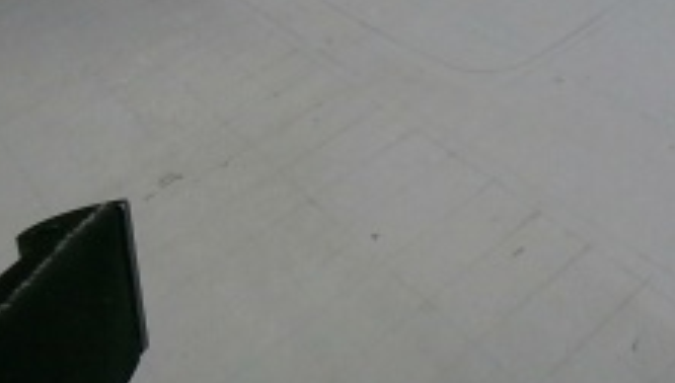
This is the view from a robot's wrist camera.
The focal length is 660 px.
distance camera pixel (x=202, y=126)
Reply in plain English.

The estimated depth of pixel (x=202, y=126) from the camera is 10.4 inches.

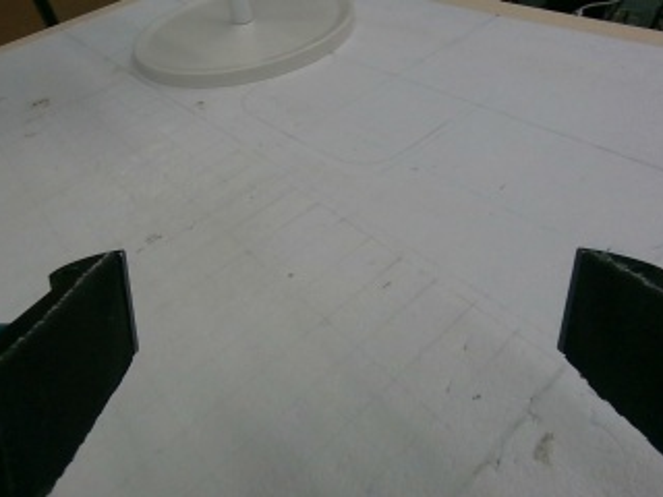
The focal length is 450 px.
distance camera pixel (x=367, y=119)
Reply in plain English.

The estimated depth of pixel (x=367, y=119) from the camera is 11.8 inches.

